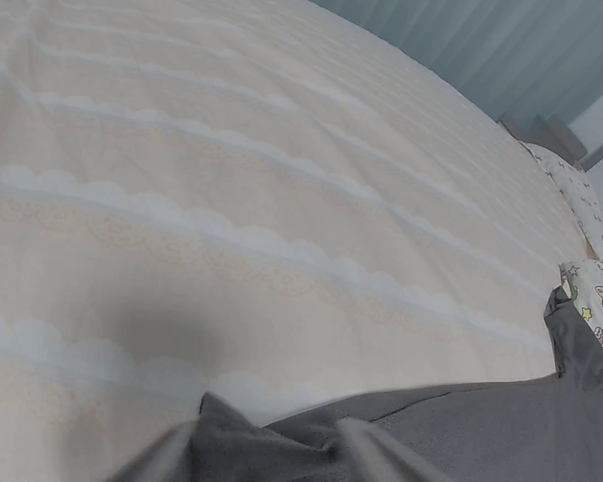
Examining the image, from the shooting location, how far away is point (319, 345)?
5.15 inches

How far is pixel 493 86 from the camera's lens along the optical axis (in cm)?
123.7

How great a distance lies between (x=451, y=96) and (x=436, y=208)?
741mm

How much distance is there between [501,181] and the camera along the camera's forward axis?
49.6cm

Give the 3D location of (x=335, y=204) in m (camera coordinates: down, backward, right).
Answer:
(-0.025, -0.195, 0.023)

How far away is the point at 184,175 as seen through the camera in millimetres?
151

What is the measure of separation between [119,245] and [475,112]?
113.2 cm

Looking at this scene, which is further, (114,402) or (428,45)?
(428,45)

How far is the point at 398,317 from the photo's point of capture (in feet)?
0.54

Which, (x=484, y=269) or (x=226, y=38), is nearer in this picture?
(x=484, y=269)

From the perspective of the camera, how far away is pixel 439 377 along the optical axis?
0.16m

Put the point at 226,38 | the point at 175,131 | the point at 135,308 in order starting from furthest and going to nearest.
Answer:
the point at 226,38 > the point at 175,131 > the point at 135,308

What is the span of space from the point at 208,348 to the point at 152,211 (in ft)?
0.24

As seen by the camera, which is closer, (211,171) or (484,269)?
(211,171)

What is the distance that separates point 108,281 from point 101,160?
2.96 inches

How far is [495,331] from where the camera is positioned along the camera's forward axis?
0.21 metres

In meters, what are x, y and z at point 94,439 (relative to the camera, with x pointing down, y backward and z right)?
(0.068, -0.068, -0.072)

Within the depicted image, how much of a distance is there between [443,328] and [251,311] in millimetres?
137

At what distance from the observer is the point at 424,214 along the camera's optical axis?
0.25 m

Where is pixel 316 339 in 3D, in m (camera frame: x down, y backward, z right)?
(0.047, -0.132, 0.008)

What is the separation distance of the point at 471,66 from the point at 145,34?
148.3cm

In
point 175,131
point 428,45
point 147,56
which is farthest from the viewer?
point 428,45

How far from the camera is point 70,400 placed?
0.232 feet
